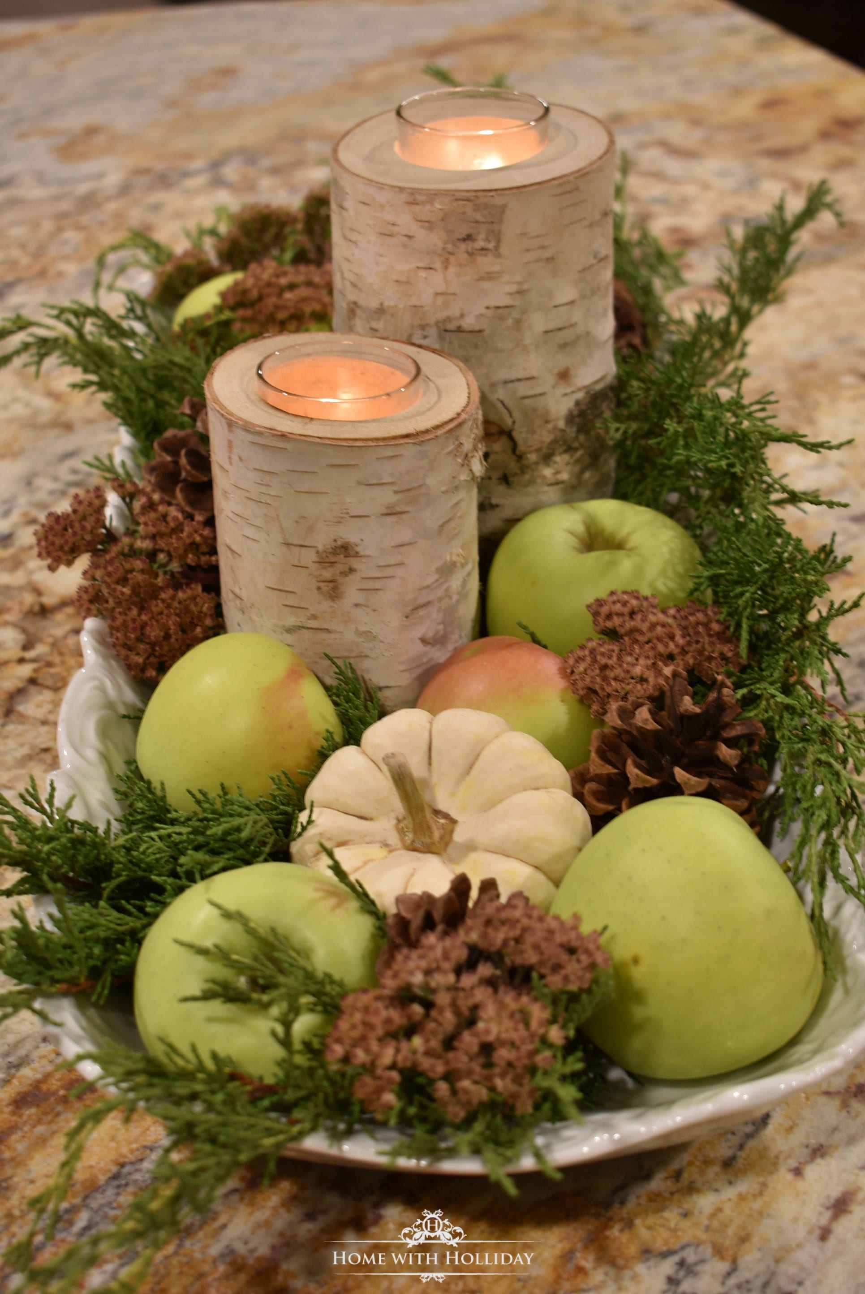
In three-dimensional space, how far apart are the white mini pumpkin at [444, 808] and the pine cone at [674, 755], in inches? Roughly 2.7 inches
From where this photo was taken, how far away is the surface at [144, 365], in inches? Roughly 26.6 inches
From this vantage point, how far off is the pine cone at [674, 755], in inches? Roughly 20.9 inches
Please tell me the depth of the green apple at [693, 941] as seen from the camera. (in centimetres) Roughly 46.9 centimetres
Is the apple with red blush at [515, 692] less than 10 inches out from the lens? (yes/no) No
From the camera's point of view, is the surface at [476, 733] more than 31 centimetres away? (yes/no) Yes
